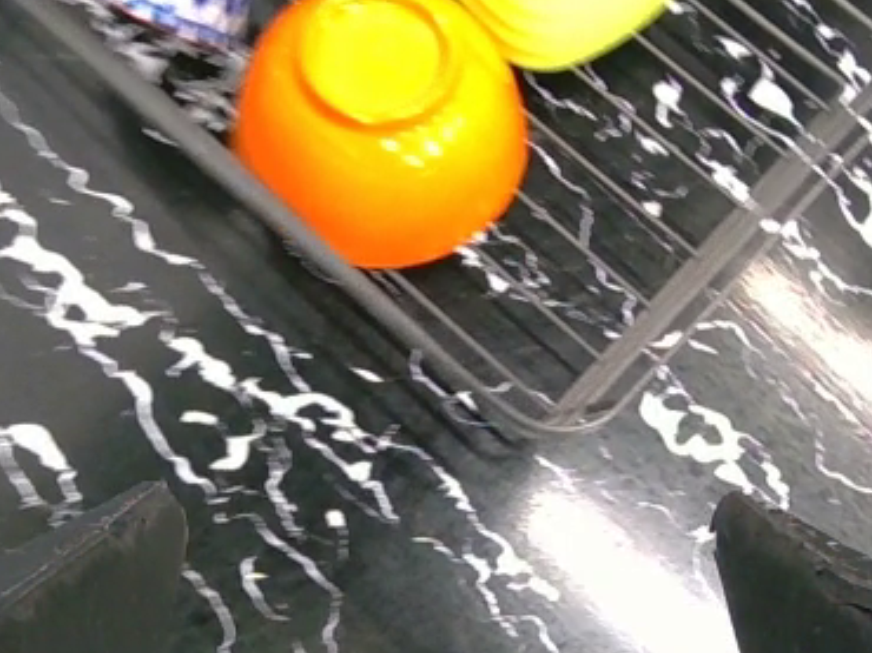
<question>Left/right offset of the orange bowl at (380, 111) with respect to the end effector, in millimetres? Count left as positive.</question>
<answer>29</answer>
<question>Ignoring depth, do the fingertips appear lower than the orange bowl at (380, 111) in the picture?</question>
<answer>yes</answer>
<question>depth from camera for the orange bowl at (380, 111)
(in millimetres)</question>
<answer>317</answer>
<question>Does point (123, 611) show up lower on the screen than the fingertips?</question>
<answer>yes</answer>
